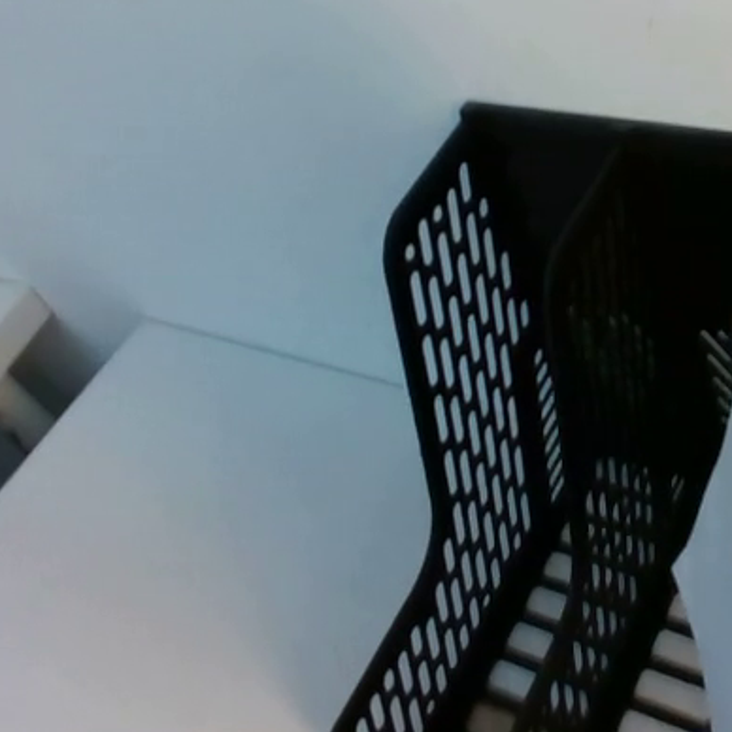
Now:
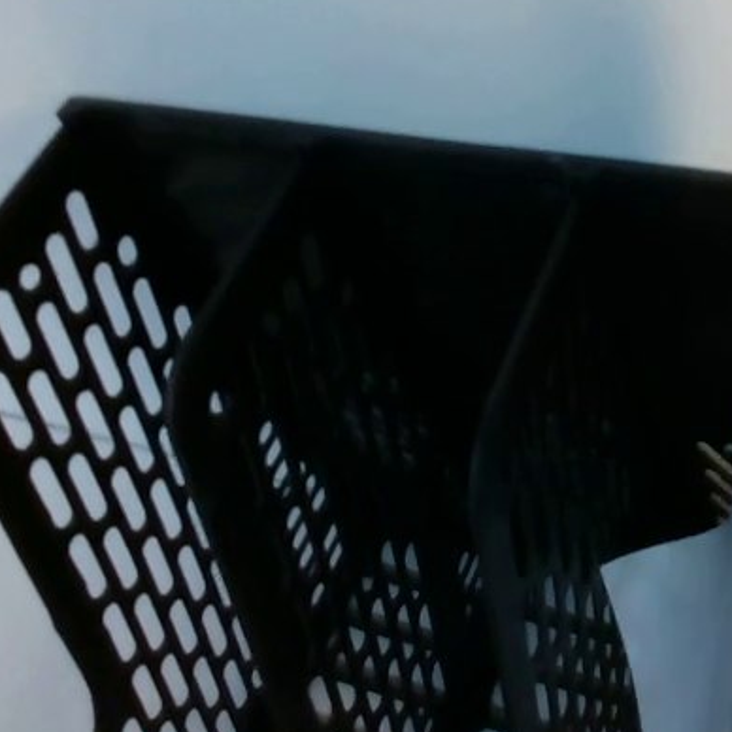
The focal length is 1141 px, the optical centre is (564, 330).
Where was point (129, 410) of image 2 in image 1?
[472, 316]
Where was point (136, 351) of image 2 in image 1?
[480, 277]
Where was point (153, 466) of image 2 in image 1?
[479, 360]
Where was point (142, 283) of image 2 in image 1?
[488, 231]
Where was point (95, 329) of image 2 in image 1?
[462, 256]
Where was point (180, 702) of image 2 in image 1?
[474, 539]
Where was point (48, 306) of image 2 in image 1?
[443, 235]
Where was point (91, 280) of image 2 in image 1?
[465, 223]
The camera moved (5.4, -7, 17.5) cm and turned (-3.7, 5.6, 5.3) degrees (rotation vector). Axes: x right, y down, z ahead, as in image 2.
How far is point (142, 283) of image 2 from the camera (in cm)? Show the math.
Same point in image 1: (488, 231)
Lens distortion: small
Corrected for the turn = (488, 231) rotated by (3.7, -5.6, -5.3) degrees = (361, 168)
Shift in x = 361 - 142 = 219 px
Pixels from centre = 361 - 564 = -203 px
Depth = (focal length · move right - pixels from centre · move ahead) / shift = (1141 · 5.4 - (-203) · 17.5) / 219 = (6161.4 - (-3552.5)) / 219 = 9713.9 / 219 = 44.4 cm
